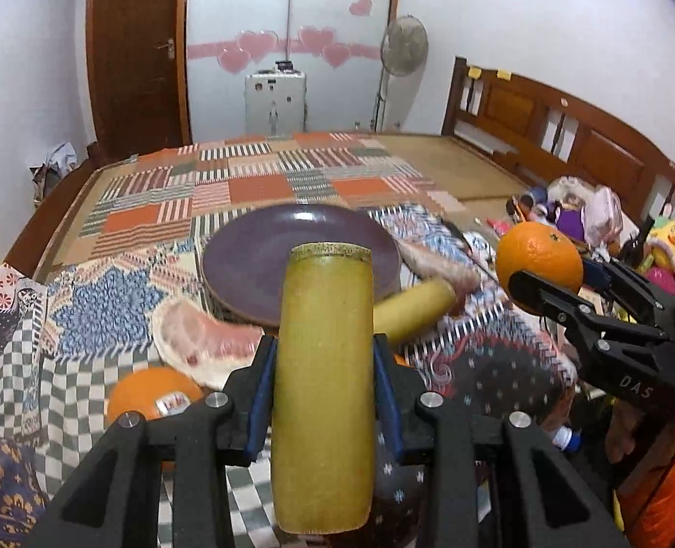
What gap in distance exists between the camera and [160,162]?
38.54 inches

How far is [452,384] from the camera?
0.21 meters

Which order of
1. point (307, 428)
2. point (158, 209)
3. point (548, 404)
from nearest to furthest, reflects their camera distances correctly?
point (307, 428), point (548, 404), point (158, 209)

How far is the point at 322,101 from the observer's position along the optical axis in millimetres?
1956

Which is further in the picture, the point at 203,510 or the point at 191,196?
the point at 191,196

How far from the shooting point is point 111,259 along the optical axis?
0.970 ft

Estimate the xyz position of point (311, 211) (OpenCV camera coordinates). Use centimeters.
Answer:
(-3.1, -7.5, 35.4)

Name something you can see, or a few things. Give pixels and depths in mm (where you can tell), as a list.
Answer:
- patterned cloth (32, 342)
- purple plate (247, 264): 287 mm

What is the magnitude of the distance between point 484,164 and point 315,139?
83.4 centimetres

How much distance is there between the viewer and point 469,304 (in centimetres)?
28.5

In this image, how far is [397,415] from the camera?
0.254 feet

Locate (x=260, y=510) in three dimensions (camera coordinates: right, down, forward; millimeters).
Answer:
(-44, 141, 132)

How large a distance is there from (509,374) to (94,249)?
850mm

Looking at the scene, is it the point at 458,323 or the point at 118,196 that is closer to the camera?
the point at 458,323

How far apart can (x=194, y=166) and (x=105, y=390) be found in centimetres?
97.1

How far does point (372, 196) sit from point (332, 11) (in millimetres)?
1738

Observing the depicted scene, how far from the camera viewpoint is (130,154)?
2077 mm

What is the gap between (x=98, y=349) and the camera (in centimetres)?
20.0
